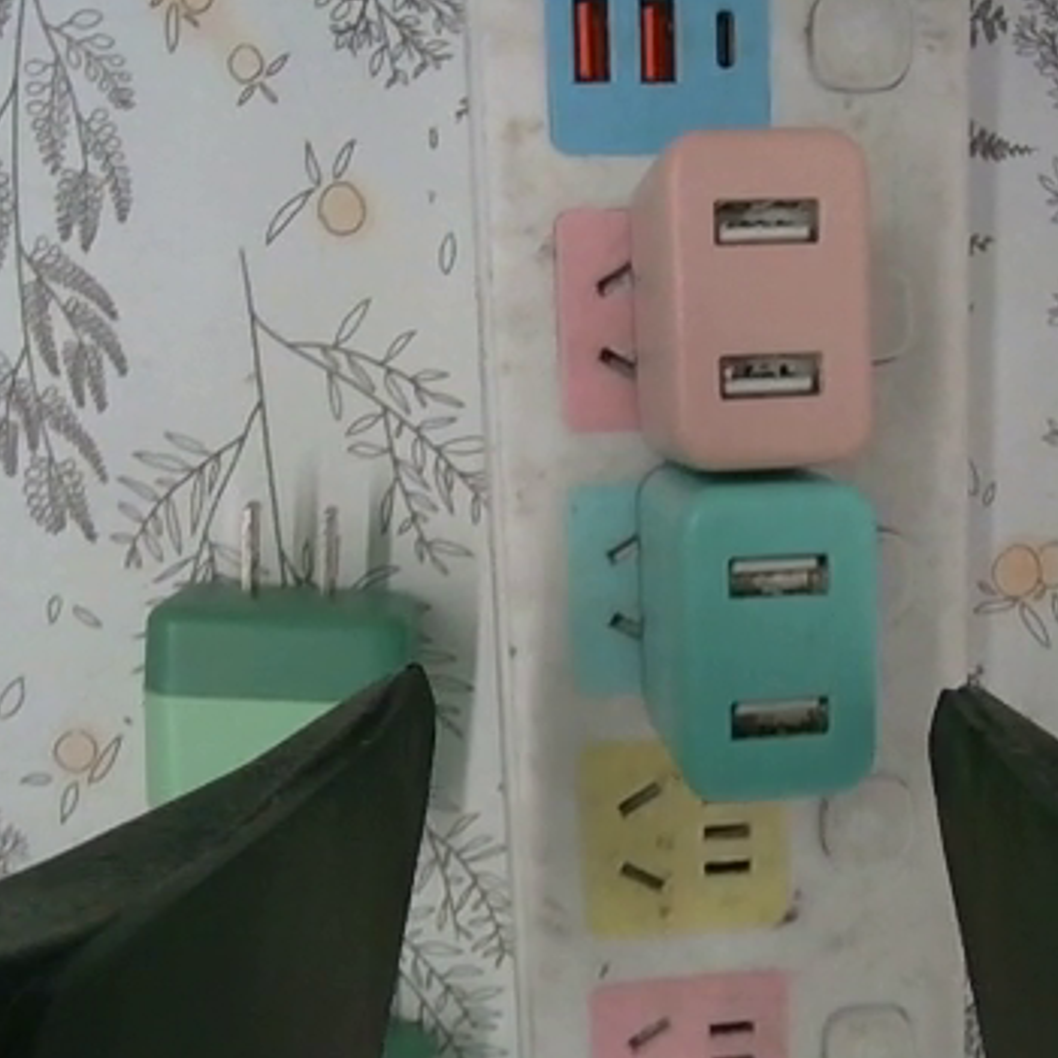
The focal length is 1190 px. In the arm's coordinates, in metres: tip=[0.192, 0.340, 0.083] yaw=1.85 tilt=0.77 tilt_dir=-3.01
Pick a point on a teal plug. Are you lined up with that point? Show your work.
Teal plug: pixel (760, 560)
Spot straight below the gripper: (681, 707)
Offset right in the image ≈ 0.009 m
Offset up in the image ≈ 0.018 m
Image right, in the arm's axes = (cos(yaw), sin(yaw)) = (cos(1.85), sin(1.85)) = (-0.276, 0.961)
Image up, in the arm's axes = (-sin(yaw), cos(yaw)) = (-0.961, -0.276)
Move = offset right · image right + offset up · image up = 0.009 · (-0.276, 0.961) + 0.018 · (-0.961, -0.276) = (-0.020, 0.004) m
Goal = tip + move = (0.192, 0.340) + (-0.020, 0.004) = (0.172, 0.344) m
Length of the move = √((-0.020)² + 0.004²) = 0.02040 m
Lined up (within 0.02 m)? 0.02040 ≥ 0.02, so no
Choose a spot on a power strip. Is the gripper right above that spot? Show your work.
Power strip: pixel (772, 938)
Spot straight below the gripper: (681, 707)
Offset right in the image ≈ 0.022 m
Offset up in the image ≈ -0.052 m
Image right, in the arm's axes = (cos(yaw), sin(yaw)) = (cos(1.85), sin(1.85)) = (-0.276, 0.961)
Image up, in the arm's axes = (-sin(yaw), cos(yaw)) = (-0.961, -0.276)
Move = offset right · image right + offset up · image up = 0.022 · (-0.276, 0.961) + (-0.052) · (-0.961, -0.276) = (0.044, 0.035) m
Goal = tip + move = (0.192, 0.340) + (0.044, 0.035) = (0.236, 0.375) m
Length of the move = √(0.044² + 0.035²) = 0.056 m
Lined up (within 0.02 m)? 0.056 ≥ 0.02, so no
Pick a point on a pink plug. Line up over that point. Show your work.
Pink plug: pixel (745, 219)
Spot straight below the gripper: (681, 707)
Offset right in the image ≈ 0.008 m
Offset up in the image ≈ 0.059 m
Image right, in the arm's axes = (cos(yaw), sin(yaw)) = (cos(1.85), sin(1.85)) = (-0.276, 0.961)
Image up, in the arm's axes = (-sin(yaw), cos(yaw)) = (-0.961, -0.276)
Move = offset right · image right + offset up · image up = 0.008 · (-0.276, 0.961) + 0.059 · (-0.961, -0.276) = (-0.059, -0.009) m
Goal = tip + move = (0.192, 0.340) + (-0.059, -0.009) = (0.133, 0.331) m
Length of the move = √((-0.059)² + (-0.009)²) = 0.060 m
Already lined up (within 0.02 m)? 0.060 ≥ 0.02, so no
